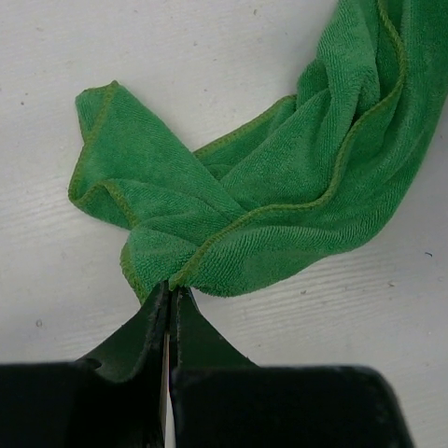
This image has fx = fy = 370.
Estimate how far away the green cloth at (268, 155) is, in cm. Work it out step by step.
True size ≈ 22.5 cm
Opposite edges: (95, 217), (446, 92)
Apparent size = √((446 - 95)² + (217 - 92)²) = 373 px
Depth = focal length · true size / apparent size = 370 · 22.5 / 373 = 22.3 cm
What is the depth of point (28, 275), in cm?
23.5
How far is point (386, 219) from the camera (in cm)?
22.0
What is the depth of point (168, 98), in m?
0.234
